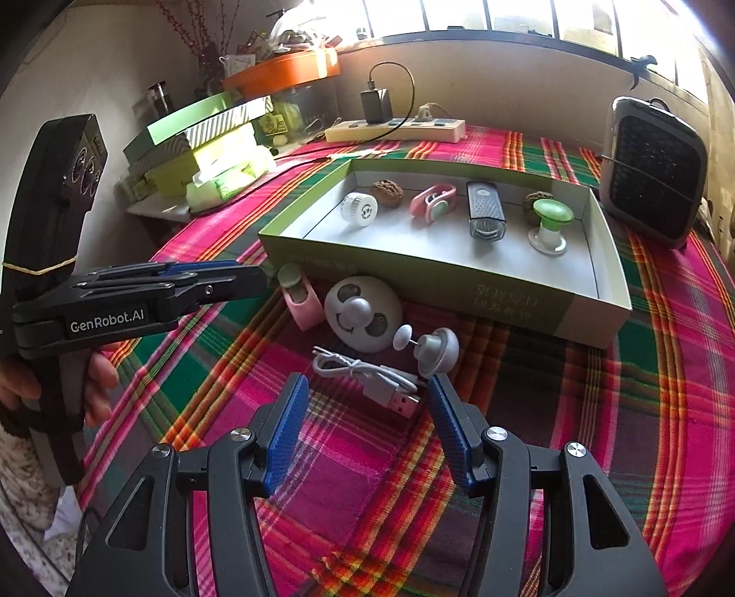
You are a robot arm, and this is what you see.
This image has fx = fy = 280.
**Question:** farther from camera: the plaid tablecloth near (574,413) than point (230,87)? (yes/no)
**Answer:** no

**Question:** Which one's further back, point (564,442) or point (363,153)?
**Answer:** Ranking point (564,442) and point (363,153) by depth, the farther comes out as point (363,153).

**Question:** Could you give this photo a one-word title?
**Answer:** Tidying

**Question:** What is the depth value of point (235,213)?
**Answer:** In this image, the depth of point (235,213) is roughly 32.5 centimeters.

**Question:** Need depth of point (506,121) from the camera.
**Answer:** From where the picture was taken, point (506,121) is about 43.7 centimeters away.

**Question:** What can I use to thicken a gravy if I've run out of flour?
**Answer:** Cornstarch mixed with cold water.

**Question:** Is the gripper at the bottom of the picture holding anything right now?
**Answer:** No, its blue-padded jaws are open and not gripping anything.

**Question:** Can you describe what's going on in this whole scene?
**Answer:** Two black grippers with blue pads reach over a table covered in a bright plaid cloth, and a hand holds the one on the left. Small items, including a white USB cable, lie in front of a shallow open box with more small objects inside. Behind it are a power strip, stacked boxes and a bright window.

